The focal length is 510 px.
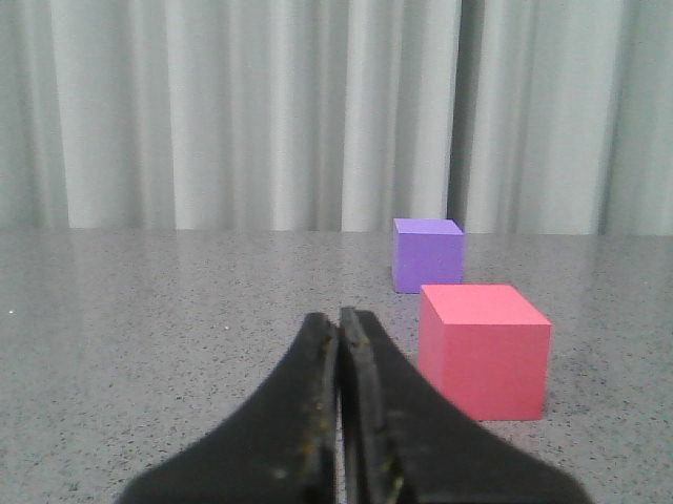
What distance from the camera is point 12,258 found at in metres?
0.582

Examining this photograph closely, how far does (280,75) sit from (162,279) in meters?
0.311

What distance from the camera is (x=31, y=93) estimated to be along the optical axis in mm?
704

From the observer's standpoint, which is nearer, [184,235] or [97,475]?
[97,475]

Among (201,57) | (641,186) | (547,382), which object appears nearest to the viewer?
(547,382)

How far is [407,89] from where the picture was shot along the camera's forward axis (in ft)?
2.314

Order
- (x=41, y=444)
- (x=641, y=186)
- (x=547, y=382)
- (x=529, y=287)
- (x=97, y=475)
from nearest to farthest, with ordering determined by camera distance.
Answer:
(x=97, y=475)
(x=41, y=444)
(x=547, y=382)
(x=529, y=287)
(x=641, y=186)

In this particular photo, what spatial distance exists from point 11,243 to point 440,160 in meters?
0.564

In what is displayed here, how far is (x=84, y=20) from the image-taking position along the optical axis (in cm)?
66.3

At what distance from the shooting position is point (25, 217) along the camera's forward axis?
74.1 centimetres

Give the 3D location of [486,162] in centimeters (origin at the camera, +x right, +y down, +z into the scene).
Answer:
(20.5, -9.2, 71.1)

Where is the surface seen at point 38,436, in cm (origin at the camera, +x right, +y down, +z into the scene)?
(-16.2, 11.2, 28.1)

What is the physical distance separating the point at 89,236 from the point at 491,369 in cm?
57.2

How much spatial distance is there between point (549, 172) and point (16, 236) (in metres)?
0.727

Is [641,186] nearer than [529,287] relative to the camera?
No

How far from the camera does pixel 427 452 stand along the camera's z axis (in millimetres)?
64

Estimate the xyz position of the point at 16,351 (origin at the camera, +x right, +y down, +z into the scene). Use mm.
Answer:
(-230, 88, 372)

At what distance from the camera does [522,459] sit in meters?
0.063

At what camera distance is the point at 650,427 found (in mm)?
295

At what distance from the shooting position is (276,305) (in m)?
0.460

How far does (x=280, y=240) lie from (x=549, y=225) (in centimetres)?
39.0

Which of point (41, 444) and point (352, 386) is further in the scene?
point (41, 444)

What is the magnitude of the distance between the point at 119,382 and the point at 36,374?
5.9 centimetres
